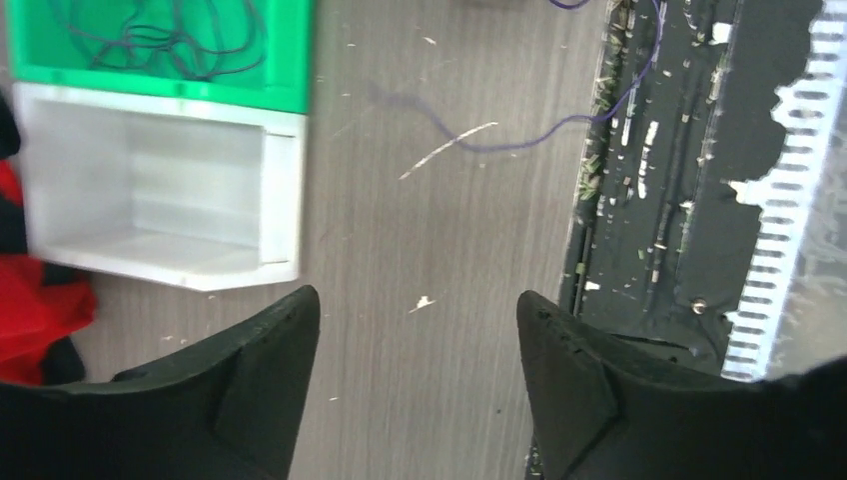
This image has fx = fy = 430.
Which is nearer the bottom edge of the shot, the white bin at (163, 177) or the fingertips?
the fingertips
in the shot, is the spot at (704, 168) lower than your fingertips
no
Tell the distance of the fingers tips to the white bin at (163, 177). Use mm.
312
